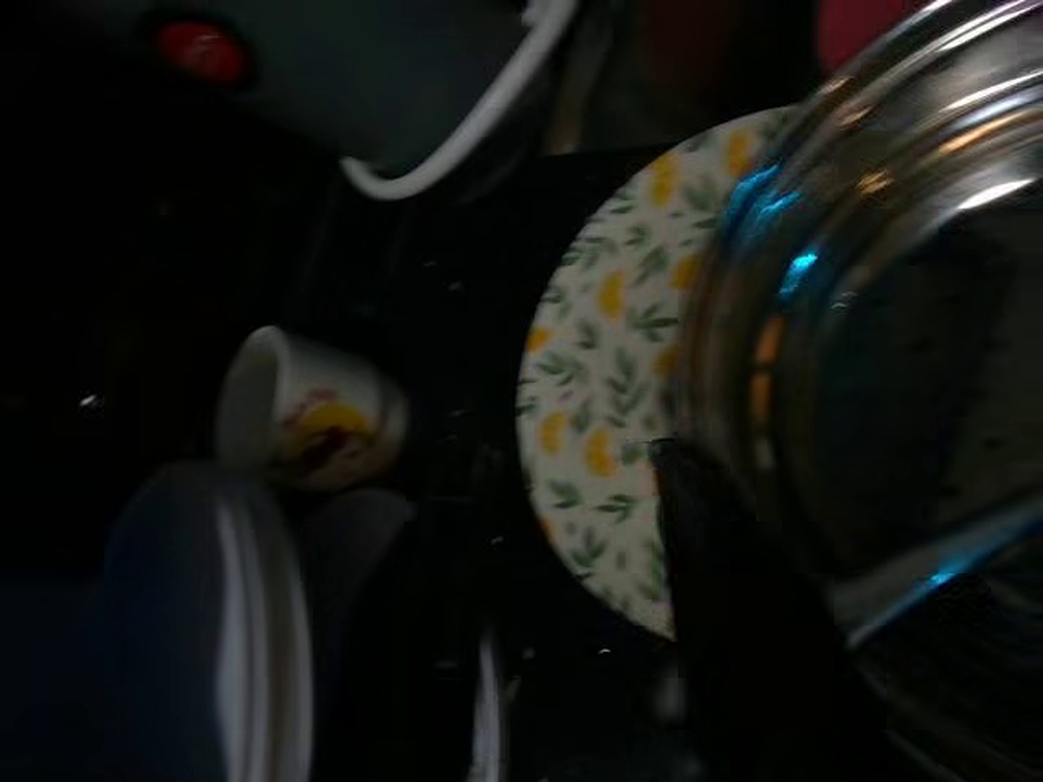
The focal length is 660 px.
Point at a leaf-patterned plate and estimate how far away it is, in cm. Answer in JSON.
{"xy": [603, 349], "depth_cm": 28.1}
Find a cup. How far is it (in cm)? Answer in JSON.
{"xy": [310, 416], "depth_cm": 32.5}
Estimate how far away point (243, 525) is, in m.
0.234
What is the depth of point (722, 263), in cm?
20.3
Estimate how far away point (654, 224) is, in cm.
28.0
